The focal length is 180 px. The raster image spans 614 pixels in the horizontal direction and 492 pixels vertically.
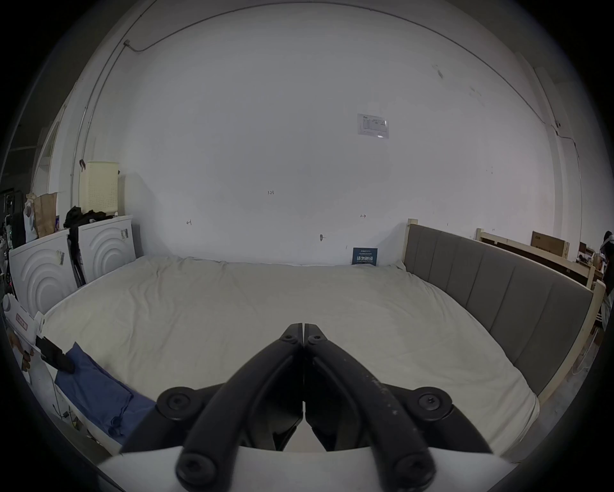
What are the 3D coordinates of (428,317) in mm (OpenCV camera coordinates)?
(452, 265, 549)

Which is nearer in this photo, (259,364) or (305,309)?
(259,364)

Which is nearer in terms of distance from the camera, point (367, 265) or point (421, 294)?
point (421, 294)

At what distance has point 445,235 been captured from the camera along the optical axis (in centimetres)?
71.7

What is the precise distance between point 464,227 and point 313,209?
131.0cm

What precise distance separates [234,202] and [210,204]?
0.19 metres

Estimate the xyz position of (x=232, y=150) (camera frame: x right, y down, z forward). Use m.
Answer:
(-0.507, -0.657, 1.066)

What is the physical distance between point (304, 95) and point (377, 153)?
2.131 ft

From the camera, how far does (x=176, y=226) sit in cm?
118.6

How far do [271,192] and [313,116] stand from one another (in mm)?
597

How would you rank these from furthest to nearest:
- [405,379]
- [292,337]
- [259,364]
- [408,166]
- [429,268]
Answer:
[408,166] → [429,268] → [405,379] → [292,337] → [259,364]

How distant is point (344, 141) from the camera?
105.6 cm

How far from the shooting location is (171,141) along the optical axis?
1024mm

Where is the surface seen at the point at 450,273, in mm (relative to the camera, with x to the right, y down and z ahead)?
(642, 121, 642)

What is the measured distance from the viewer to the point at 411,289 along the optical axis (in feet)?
2.56

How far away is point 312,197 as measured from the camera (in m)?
1.15

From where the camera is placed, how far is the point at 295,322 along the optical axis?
0.58 metres

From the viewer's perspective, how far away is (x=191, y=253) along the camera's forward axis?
4.034 feet

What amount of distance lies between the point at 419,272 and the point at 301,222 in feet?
2.61

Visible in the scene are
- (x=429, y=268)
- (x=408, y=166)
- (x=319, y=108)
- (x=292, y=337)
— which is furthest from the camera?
(x=408, y=166)

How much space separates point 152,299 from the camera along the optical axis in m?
0.57

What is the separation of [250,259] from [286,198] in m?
0.49

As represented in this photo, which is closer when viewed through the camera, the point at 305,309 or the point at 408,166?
the point at 305,309
